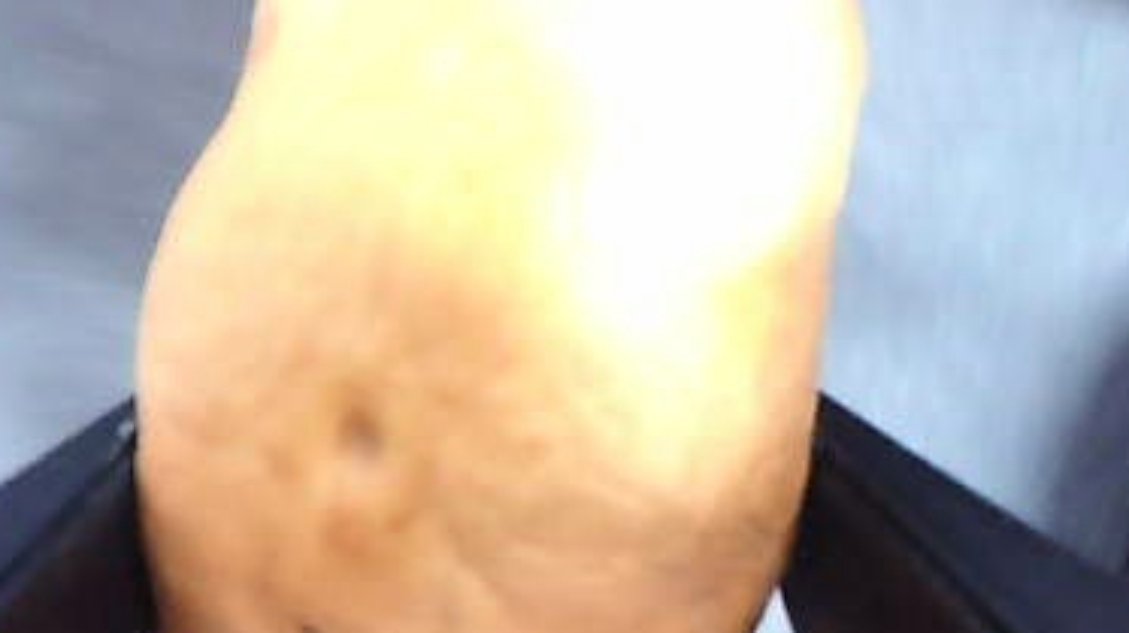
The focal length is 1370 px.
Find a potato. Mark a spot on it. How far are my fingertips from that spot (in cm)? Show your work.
Where the fingertips would meet: at (470, 424), depth: about 13.3 cm
Potato: at (485, 289), depth: about 10.2 cm
Forward = object depth - fingertip depth = 10.2 - 13.3 = -3.1 cm
Right of the fingertips: about 0.1 cm
Down from the fingertips: about -1.6 cm
Straight-line distance = sqrt(forward^2 + right^2 + down^2) = sqrt((-3.1)^2 + 0.1^2 + (-1.6)^2) = 3.5 cm
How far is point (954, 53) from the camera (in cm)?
21.8
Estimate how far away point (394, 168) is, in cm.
10.5
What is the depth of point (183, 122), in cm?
24.6
